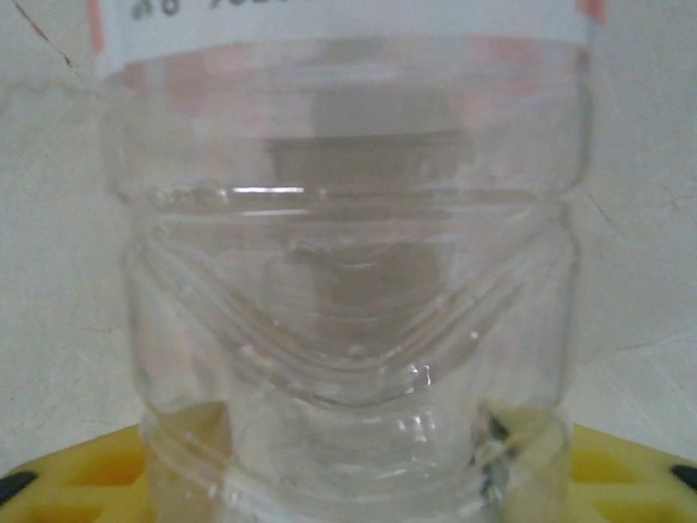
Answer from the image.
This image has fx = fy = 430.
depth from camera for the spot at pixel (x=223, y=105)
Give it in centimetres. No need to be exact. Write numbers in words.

ten centimetres

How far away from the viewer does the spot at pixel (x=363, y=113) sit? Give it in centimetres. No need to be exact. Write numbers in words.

ten centimetres

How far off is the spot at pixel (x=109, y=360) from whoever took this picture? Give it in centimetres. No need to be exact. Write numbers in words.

eleven centimetres

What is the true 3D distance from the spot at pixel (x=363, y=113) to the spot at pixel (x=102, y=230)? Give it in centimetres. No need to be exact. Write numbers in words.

seven centimetres

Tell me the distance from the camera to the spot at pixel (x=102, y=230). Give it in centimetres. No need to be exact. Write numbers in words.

ten centimetres

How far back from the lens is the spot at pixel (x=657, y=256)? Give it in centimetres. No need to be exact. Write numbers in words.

eleven centimetres

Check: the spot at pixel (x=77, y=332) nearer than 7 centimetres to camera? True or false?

false

